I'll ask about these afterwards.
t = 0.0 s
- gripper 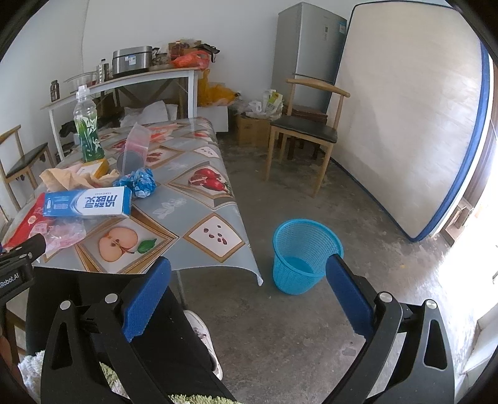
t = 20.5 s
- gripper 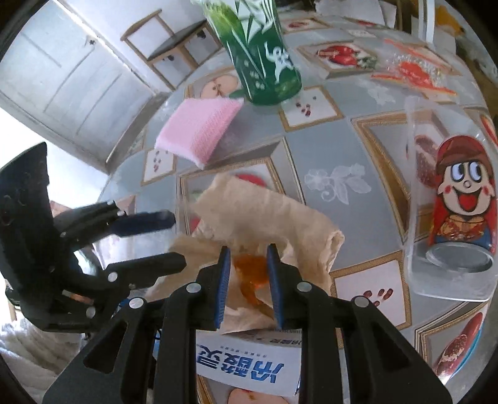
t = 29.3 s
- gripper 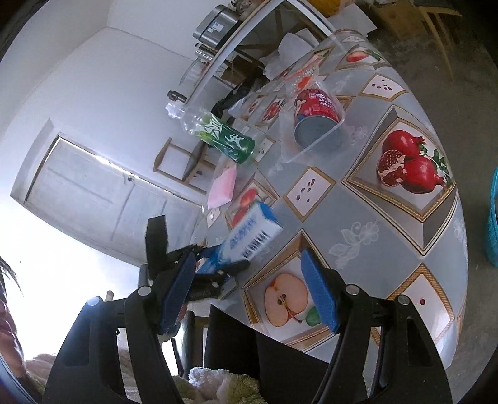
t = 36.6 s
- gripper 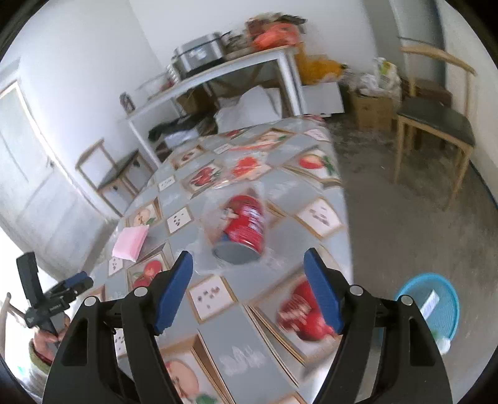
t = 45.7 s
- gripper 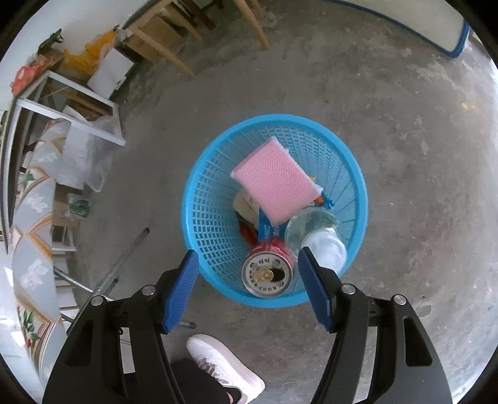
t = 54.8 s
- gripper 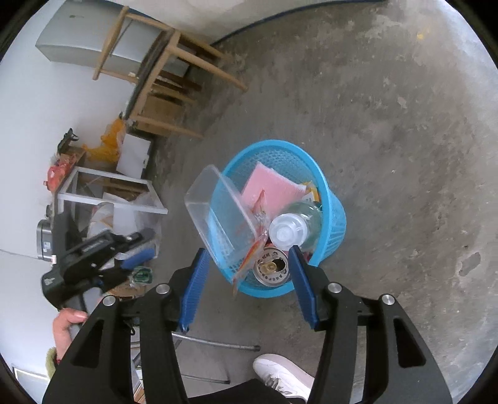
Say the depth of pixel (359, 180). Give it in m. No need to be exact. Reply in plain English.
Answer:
Close to 0.4 m.
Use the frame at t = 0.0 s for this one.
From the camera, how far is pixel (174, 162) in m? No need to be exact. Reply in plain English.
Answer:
It's roughly 0.4 m from the lens.
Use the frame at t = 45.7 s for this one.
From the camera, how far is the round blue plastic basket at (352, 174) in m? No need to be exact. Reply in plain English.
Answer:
I'd say 0.2 m.
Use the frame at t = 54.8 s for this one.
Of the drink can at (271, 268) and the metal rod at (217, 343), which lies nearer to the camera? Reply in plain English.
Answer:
The drink can is the nearer one.
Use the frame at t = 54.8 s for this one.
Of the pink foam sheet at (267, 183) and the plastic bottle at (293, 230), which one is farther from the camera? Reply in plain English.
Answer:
Farther: the pink foam sheet
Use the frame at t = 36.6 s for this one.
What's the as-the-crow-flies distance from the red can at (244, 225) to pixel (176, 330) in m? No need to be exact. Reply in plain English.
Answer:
Estimated: 0.2 m.
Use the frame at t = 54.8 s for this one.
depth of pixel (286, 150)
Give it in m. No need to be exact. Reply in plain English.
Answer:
0.3 m.
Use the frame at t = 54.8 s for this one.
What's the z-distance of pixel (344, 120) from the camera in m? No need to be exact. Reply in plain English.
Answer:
About 0.4 m from the camera.
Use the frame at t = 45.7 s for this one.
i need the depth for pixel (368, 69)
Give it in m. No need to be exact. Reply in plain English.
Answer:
Depth: 0.4 m.
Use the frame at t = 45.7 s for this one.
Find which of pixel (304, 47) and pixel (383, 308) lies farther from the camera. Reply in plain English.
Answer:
Pixel (304, 47) lies farther out.
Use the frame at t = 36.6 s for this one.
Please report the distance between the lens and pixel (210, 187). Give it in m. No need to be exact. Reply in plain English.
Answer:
It's roughly 0.5 m from the lens.
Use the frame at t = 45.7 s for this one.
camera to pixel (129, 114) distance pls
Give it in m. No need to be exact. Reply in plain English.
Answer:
0.9 m from the camera.
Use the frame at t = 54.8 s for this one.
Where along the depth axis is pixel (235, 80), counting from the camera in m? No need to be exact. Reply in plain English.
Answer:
0.7 m, roughly.
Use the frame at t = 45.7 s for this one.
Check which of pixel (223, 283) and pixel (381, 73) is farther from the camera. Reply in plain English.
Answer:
That would be pixel (381, 73).
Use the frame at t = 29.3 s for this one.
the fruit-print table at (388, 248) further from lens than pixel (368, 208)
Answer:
Nope.
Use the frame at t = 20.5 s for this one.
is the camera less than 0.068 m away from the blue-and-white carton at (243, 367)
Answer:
Nope.
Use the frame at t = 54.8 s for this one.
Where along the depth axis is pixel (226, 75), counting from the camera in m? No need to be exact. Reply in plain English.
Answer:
I'd estimate 0.6 m.
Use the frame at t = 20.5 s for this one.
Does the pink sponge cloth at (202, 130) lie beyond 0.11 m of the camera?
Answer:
Yep.
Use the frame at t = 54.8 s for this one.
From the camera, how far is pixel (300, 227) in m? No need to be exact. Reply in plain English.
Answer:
It's about 0.2 m away.
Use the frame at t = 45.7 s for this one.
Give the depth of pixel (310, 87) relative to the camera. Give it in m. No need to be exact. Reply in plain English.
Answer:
I'd say 0.4 m.
